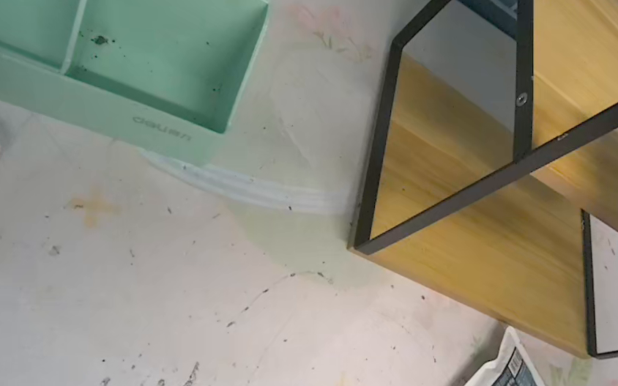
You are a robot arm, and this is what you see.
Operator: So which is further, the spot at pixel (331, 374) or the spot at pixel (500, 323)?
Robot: Farther: the spot at pixel (500, 323)
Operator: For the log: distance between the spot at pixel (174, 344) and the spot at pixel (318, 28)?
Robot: roughly 26 cm
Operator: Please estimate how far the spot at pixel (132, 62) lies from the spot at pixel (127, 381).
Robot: Close to 18 cm.
